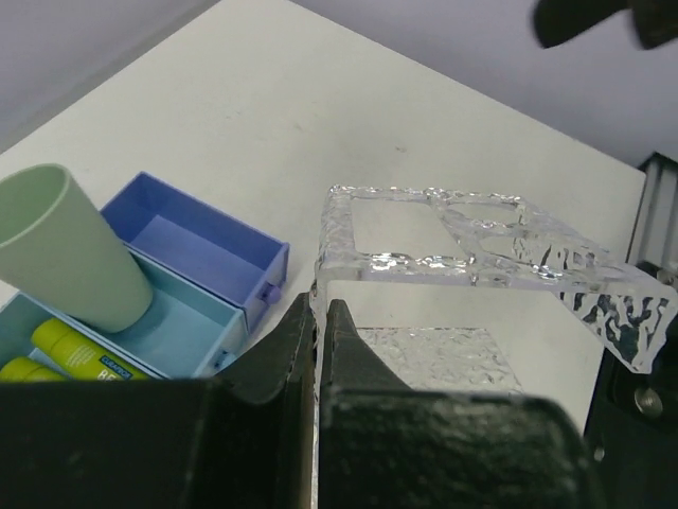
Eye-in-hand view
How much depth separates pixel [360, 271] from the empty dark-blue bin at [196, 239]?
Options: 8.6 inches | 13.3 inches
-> 13.3 inches
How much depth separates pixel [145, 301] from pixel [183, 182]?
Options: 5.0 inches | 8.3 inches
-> 5.0 inches
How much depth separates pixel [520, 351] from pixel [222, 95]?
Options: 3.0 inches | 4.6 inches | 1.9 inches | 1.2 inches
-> 4.6 inches
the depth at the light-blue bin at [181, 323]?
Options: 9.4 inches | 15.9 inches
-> 15.9 inches
